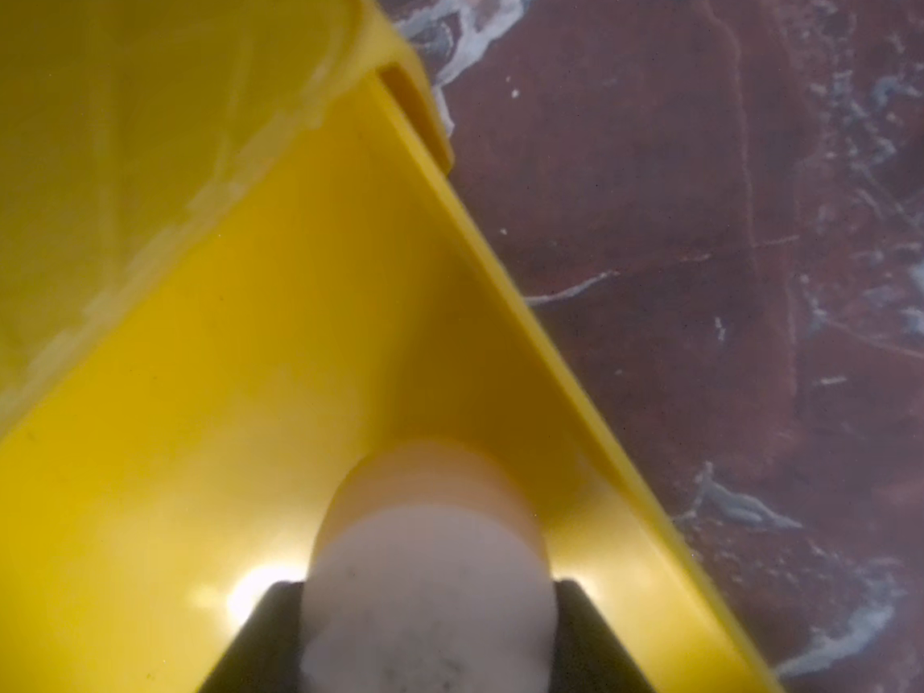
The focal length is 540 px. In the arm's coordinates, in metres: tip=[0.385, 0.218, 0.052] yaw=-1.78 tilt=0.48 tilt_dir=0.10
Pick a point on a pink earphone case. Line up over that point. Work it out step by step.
Pink earphone case: at (426, 626)
Going straight down, the gripper lands at: (422, 606)
Gap right in the picture ≈ 0.003 m
Gap up in the picture ≈ 0.005 m, ignoring height (the point only appears below the landing spot because of the viewpoint)
Picture right, in the arm's axes = (cos(yaw), sin(yaw)) = (cos(-1.78), sin(-1.78)) = (-0.208, -0.978)
Picture up, in the arm's axes = (-sin(yaw), cos(yaw)) = (0.978, -0.208)
Move = gap right · picture right + gap up · picture up = 0.003 · (-0.208, -0.978) + 0.005 · (0.978, -0.208) = (0.004, -0.004) m
Target = tip + move = (0.385, 0.218) + (0.004, -0.004) = (0.389, 0.214) m
Distance to move = √(0.004² + (-0.004)²) = 0.006 m
Lined up before the move (within 0.02 m)? 0.006 < 0.02, so yes
